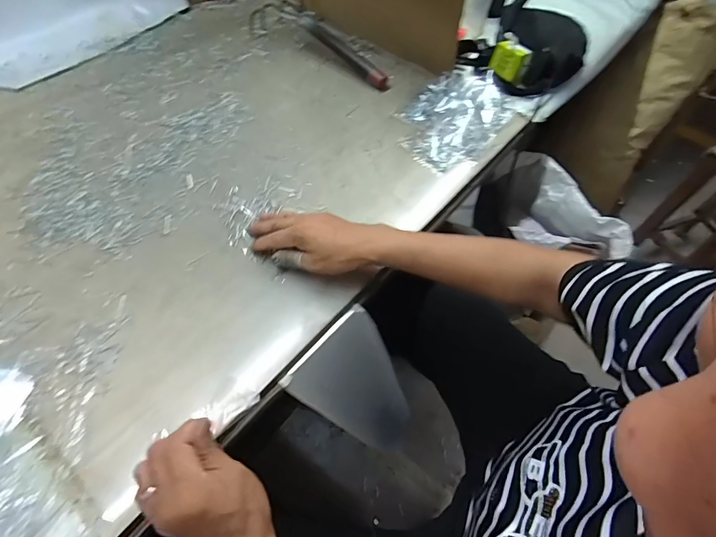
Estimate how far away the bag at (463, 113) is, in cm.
63.4
